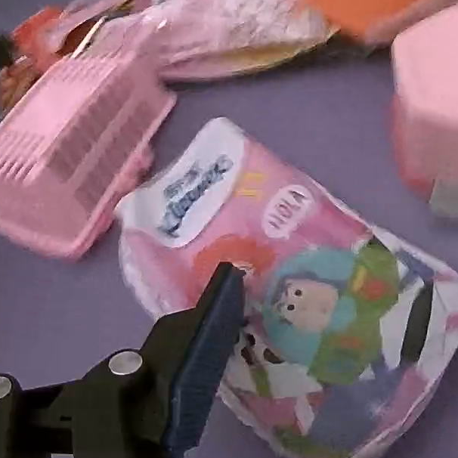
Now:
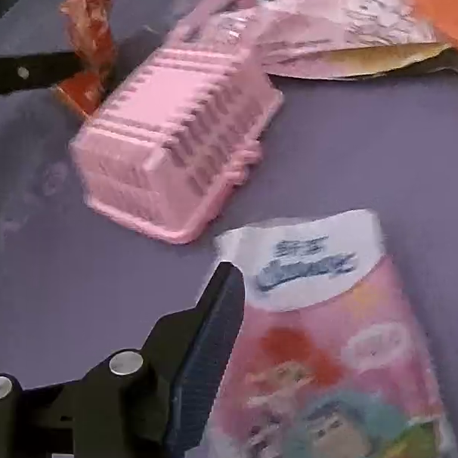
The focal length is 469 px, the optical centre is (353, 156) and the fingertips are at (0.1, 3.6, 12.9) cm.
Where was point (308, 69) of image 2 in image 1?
[198, 69]
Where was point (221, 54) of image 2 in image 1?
[108, 60]
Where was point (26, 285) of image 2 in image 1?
out of view
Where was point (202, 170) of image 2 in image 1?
[94, 178]
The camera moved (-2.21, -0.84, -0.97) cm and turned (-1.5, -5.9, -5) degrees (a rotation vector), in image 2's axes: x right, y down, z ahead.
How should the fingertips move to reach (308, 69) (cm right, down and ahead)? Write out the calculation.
In image 1: (198, 69)
Lens distortion: too large to triangulate
Depth by eye ≈ 20.2 cm
Right of the camera = (x − centre x) × depth / focal length = (308 − 353) × 20.2 / 469 = -1.9 cm
Down from the camera = (y − centre y) × depth / focal length = (69 − 156) × 20.2 / 469 = -3.7 cm
Offset = (right, down, depth) − fingertips = (-1.9, -3.7, 20.2) − (0.1, 3.6, 12.9) = (-2.0, -7.3, 7.3) cm
Would closing now pinch that exact spot? no
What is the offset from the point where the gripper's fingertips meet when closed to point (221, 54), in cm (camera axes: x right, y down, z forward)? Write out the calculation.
In image 1: (108, 60)
Lens distortion: too large to triangulate
Depth by eye ≈ 18.1 cm
Right of the camera ≈ -5.3 cm
Down from the camera ≈ -4.1 cm
Offset = (right, down, depth) − fingertips = (-5.3, -4.1, 18.1) − (0.1, 3.6, 12.9) = (-5.4, -7.7, 5.2) cm
Would closing now pinch that exact spot? no
